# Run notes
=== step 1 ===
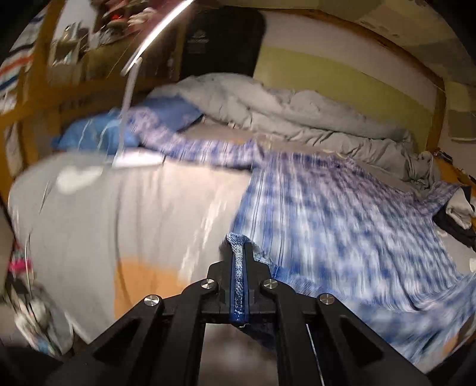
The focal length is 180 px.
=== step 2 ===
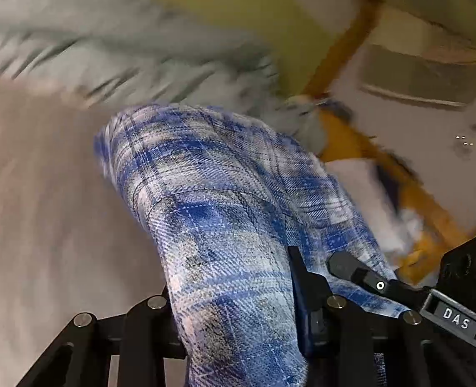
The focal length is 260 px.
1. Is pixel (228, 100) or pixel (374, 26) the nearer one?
Pixel (228, 100)
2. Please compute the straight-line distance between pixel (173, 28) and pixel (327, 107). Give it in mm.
842 mm
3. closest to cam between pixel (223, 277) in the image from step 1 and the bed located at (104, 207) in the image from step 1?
Pixel (223, 277) in the image from step 1
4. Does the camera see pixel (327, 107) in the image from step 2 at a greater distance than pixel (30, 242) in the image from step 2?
Yep
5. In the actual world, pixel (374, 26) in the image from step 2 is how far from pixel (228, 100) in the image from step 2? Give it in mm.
1010 mm
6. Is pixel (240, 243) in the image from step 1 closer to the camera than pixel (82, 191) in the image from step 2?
Yep
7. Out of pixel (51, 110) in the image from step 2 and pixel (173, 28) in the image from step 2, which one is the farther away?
Pixel (173, 28) in the image from step 2
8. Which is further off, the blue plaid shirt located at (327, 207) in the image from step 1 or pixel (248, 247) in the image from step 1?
The blue plaid shirt located at (327, 207) in the image from step 1
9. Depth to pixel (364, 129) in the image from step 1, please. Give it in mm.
704 mm
